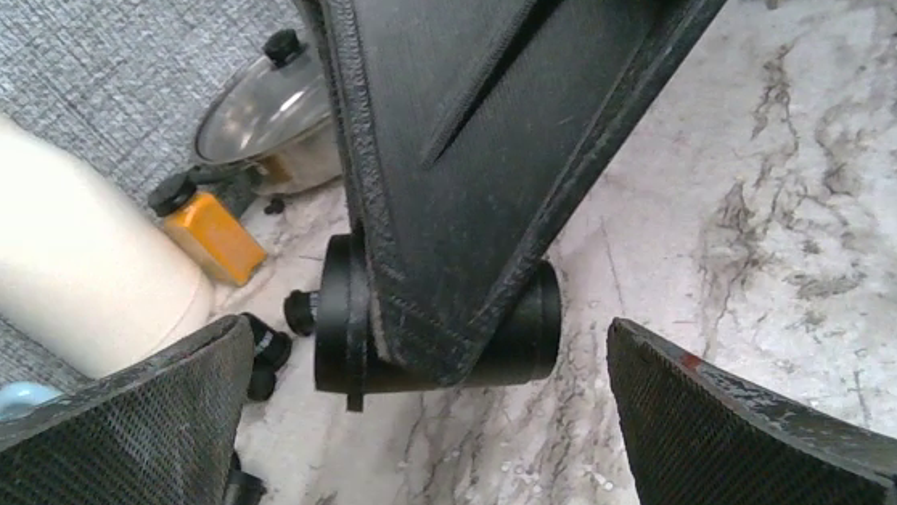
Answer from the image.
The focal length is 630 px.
<question>Please, the length of the yellow bottle @ 200,224? Roughly is fine.</question>
<answer>About 0.11 metres</answer>
<question>Please work out how wide the yellow bottle @ 200,224 is. Roughly is fine.</question>
<answer>About 0.05 metres</answer>
<question>Tell me the distance from the viewpoint to the yellow bottle @ 200,224. Roughly is fine.</question>
<answer>About 0.53 metres</answer>
